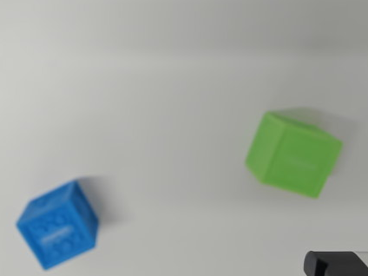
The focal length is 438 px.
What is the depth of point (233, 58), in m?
0.407
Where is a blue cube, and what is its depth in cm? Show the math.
Location: (59, 223)
Endpoints: (26, 242), (93, 209)
Size in the image = √((93 - 26)² + (242 - 209)²) = 75 px
Actual size ≈ 7.2 cm
Depth = focal length · actual size / size in the image = 438 · 7.2 / 75 = 42.0 cm
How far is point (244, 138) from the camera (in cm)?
42.6
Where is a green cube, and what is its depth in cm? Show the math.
Location: (292, 154)
Endpoints: (253, 141), (331, 170)
Size in the image = √((331 - 253)² + (170 - 141)²) = 83 px
Actual size ≈ 7.4 cm
Depth = focal length · actual size / size in the image = 438 · 7.4 / 83 = 39.1 cm
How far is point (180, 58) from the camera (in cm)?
40.7
